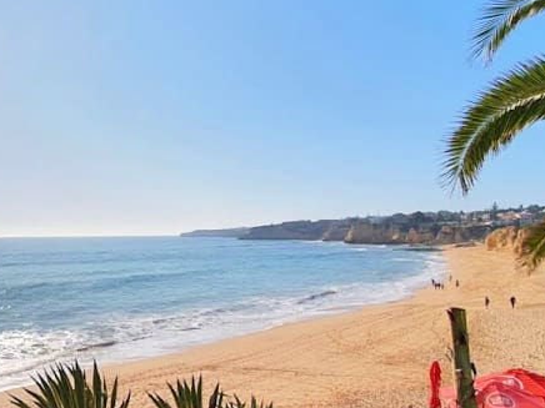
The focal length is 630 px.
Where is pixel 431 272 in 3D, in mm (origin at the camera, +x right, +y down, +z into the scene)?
(18072, 8875, 80103)

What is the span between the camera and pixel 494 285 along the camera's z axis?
60.6m

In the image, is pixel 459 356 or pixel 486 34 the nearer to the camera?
pixel 459 356

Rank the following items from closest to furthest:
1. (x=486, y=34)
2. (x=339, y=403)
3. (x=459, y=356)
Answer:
1. (x=459, y=356)
2. (x=486, y=34)
3. (x=339, y=403)

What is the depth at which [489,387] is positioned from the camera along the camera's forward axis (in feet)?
35.1

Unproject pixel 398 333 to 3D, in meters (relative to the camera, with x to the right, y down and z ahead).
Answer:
(5.94, 6.62, 32.33)

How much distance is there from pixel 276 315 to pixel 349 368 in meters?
19.0

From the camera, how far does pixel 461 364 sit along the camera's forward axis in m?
4.17

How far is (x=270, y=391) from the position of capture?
805 inches

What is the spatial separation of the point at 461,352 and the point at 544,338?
28268mm

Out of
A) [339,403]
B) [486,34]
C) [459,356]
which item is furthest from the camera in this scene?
[339,403]

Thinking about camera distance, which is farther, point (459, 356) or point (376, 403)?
point (376, 403)

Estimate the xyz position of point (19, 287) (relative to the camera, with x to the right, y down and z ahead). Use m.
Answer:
(-25.96, 8.42, 60.22)

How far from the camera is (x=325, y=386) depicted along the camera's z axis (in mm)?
21123

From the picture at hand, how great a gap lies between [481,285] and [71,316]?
38419 mm

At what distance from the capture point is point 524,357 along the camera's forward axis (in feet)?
84.6

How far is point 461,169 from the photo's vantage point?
699 cm

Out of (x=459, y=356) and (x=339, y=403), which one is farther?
(x=339, y=403)

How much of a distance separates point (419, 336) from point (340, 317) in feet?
29.9

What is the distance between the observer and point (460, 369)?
4208 millimetres

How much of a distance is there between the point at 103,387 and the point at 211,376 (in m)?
14.9

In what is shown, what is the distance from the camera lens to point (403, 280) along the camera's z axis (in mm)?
71389

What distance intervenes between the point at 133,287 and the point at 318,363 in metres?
39.4
